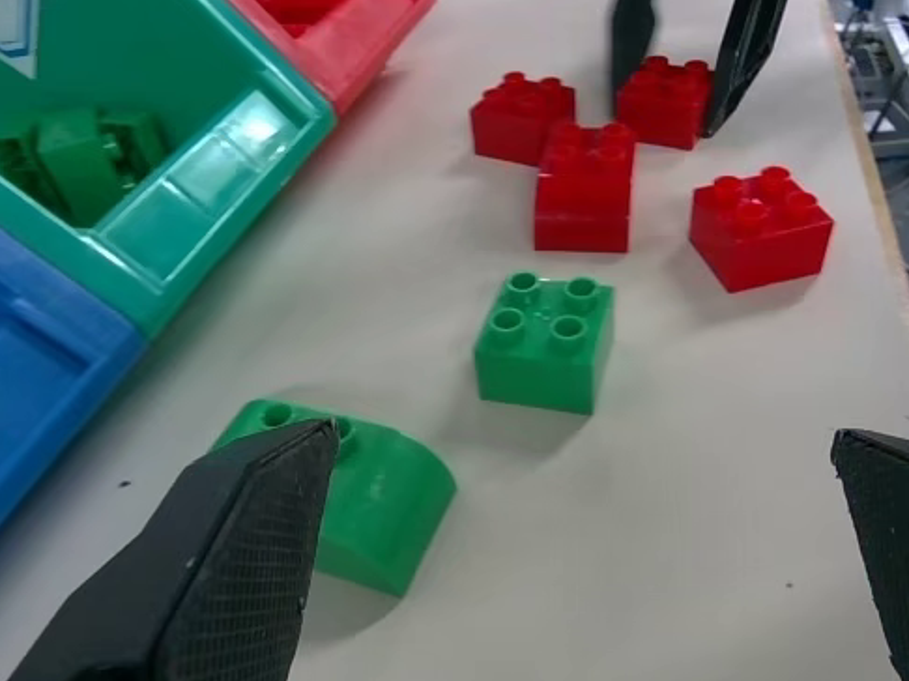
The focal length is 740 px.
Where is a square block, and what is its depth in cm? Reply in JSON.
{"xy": [545, 343], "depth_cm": 19.4}
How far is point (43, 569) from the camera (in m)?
0.181
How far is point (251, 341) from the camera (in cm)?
23.4
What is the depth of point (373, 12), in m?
0.309
